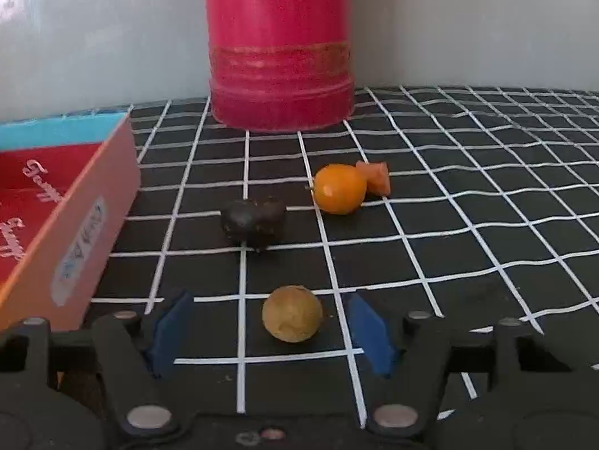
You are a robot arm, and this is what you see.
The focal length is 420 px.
Query: If a function returns true when its first argument is farther from the camera, does `check(the smaller orange near (339, 185), the brownish fruit near (291, 312))` return true?
Result: Yes
Query: Would the brownish fruit near (291, 312) need a longer hook than the smaller orange near (339, 185) to pull it in to the camera?
Result: No
